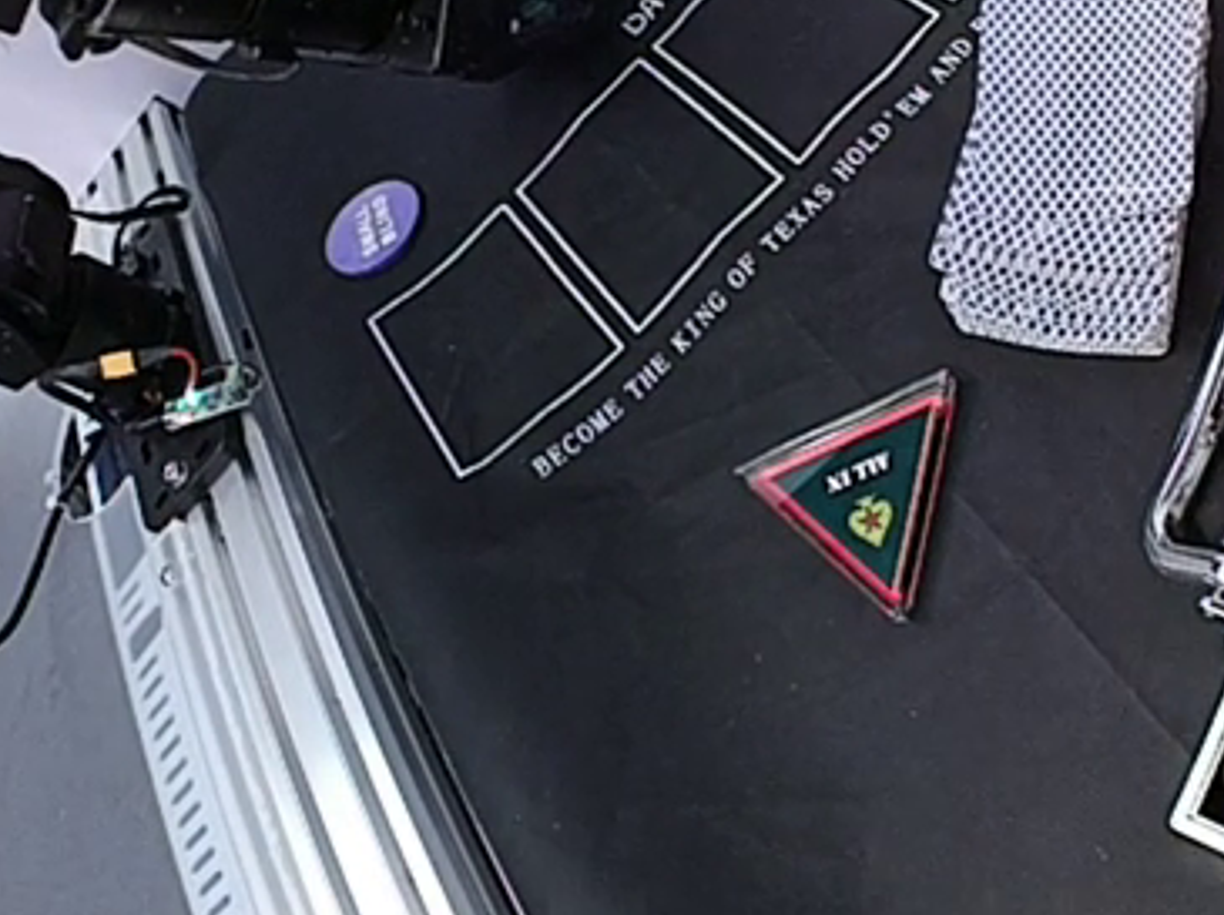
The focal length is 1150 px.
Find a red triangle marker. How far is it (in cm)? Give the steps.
Location: (856, 484)
Edge pixels: (817, 548), (954, 405)
Apparent size = √((954 - 817)² + (548 - 405)²) = 198 px
True size ≈ 5.5 cm
Depth = focal length × true size / apparent size = 1150 × 5.5 / 198 = 31.9 cm
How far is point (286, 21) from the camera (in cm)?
34.3
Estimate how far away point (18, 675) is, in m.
0.55
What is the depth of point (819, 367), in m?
0.33
